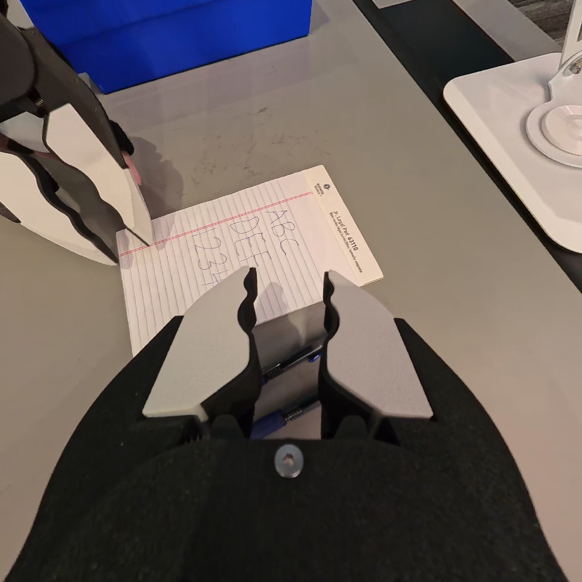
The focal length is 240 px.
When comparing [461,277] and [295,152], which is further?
[295,152]

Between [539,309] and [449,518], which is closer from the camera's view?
[449,518]

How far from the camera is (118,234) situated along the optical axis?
22.4 cm

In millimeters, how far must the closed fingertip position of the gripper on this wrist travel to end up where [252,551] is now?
116

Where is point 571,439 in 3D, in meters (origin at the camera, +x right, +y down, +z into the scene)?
(0.181, 0.096, 0.158)

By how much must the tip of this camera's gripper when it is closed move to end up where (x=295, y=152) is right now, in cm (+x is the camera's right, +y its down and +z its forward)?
(0.5, -13.1, 10.6)

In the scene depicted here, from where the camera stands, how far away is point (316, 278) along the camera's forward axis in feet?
0.659

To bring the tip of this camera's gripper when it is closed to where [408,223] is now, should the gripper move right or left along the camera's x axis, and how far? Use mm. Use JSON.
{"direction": "right", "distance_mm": 105}

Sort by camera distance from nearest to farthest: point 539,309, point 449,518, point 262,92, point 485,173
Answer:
1. point 449,518
2. point 539,309
3. point 485,173
4. point 262,92

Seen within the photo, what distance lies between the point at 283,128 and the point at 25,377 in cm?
31.7

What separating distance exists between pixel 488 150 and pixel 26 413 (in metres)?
0.444

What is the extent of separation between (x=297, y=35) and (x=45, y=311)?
41.1 centimetres

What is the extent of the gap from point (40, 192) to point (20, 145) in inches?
2.02

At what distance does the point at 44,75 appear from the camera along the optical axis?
0.138m

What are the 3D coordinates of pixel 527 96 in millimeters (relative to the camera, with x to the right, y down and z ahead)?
(246, -202, 254)

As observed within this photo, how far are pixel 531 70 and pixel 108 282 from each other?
483mm

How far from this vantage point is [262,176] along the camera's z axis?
0.240 meters

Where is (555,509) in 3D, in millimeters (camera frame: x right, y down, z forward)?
(159, 131, 146)

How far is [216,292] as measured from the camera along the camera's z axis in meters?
0.104

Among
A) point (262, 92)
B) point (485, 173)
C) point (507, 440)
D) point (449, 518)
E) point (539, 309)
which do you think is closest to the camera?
point (449, 518)

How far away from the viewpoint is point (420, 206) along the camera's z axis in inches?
8.68

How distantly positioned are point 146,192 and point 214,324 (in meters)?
0.220

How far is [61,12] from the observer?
0.731ft

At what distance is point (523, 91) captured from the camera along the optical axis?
0.257 meters

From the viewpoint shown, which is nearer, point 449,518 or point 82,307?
point 449,518

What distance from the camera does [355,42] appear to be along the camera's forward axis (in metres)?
0.303

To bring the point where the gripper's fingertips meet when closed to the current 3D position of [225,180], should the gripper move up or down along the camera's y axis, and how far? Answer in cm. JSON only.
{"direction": "up", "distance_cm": 9.9}
